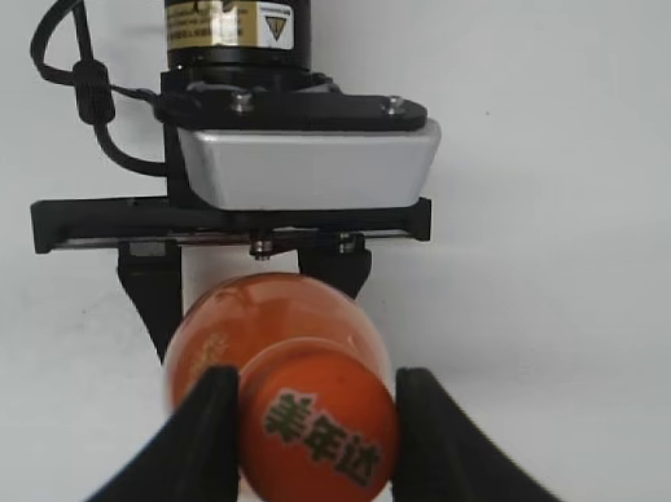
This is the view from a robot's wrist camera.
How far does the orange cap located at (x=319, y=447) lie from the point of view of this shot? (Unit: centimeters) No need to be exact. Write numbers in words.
Eleven centimetres.

